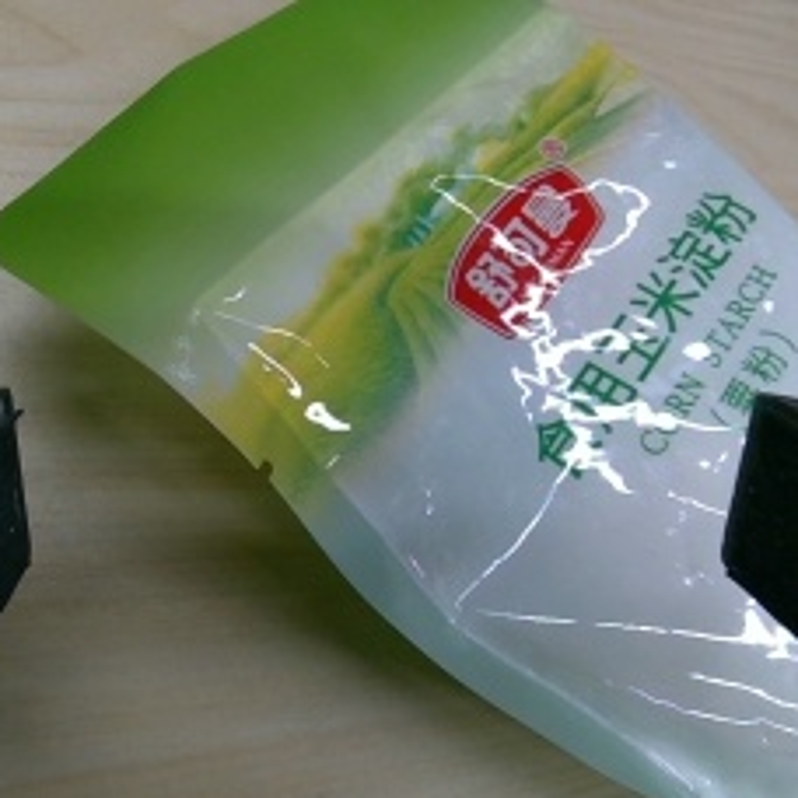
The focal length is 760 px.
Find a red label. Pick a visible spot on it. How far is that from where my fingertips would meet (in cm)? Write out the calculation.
Where the fingertips would meet: at (389, 433), depth ~ 11.2 cm
Red label: at (537, 232), depth ~ 14.7 cm
Forward = object depth - fingertip depth = 14.7 - 11.2 = 3.5 cm
Right of the fingertips ~ 3.2 cm
Down from the fingertips ~ -3.8 cm
Straight-line distance = sqrt(forward**2 + right**2 + down**2) = sqrt(3.5**2 + 3.2**2 + (-3.8)**2) = 6.1 cm
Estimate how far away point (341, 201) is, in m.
0.13
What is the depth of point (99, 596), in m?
0.12
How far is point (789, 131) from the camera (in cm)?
22.1
